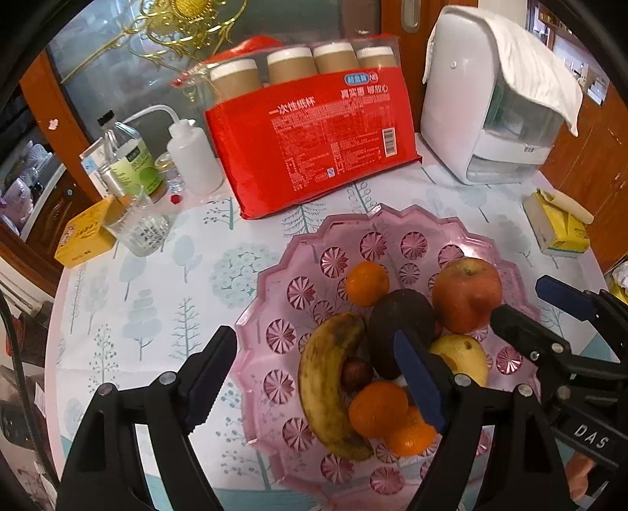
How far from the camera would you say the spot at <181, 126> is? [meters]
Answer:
About 0.262 m.
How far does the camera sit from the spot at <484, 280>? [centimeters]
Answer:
About 16.2 cm.
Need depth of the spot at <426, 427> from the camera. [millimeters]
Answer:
About 142 mm.
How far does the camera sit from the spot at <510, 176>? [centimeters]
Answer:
About 32.3 cm.
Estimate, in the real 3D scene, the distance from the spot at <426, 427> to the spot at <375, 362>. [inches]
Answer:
About 2.9 in.
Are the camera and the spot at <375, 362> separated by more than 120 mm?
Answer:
Yes.
